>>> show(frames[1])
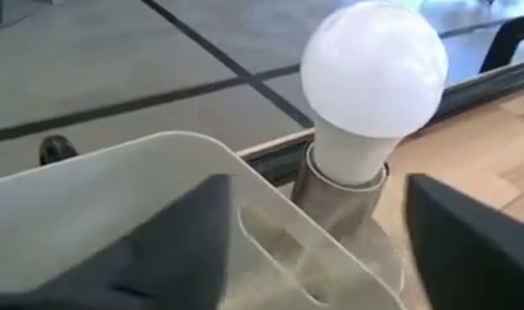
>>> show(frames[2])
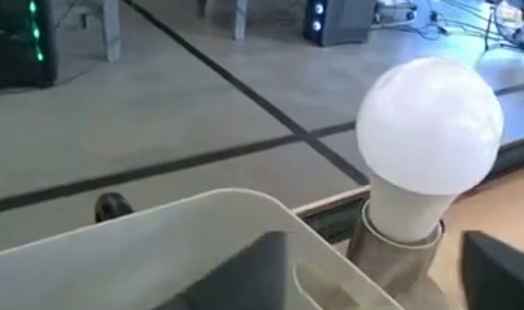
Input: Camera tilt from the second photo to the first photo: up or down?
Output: Down
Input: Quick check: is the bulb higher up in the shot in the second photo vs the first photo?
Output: No
